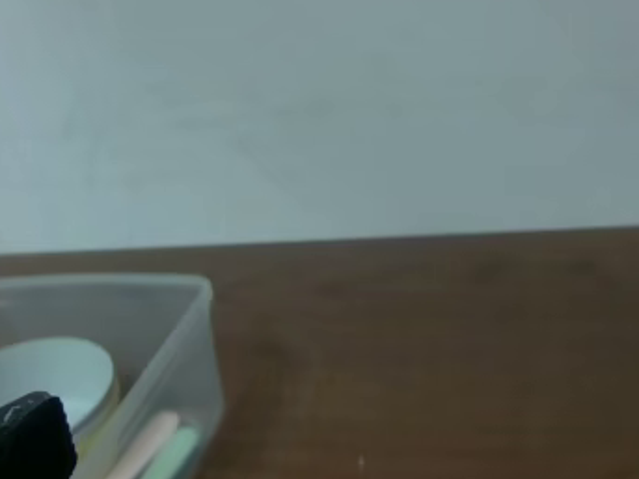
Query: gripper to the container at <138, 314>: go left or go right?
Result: Left
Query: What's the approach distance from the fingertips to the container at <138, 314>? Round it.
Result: 0.28 m
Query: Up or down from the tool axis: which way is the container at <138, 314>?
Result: Down
